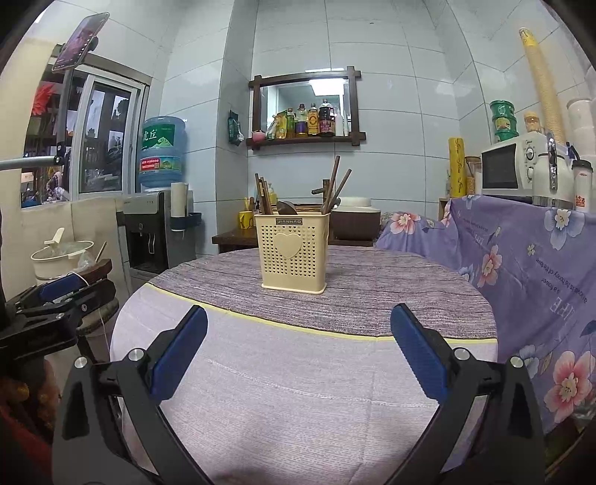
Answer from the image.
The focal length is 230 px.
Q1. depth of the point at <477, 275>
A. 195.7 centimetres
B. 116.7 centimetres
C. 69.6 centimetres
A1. C

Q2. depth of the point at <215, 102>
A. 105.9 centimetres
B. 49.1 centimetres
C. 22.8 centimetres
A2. A

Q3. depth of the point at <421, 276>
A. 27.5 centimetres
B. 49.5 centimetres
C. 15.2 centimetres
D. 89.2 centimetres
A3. B

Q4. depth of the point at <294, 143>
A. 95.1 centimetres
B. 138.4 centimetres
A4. B

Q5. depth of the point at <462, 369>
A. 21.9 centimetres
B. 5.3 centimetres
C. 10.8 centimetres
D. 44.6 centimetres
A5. B

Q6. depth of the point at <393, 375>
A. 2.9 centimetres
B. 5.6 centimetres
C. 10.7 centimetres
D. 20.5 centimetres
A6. D

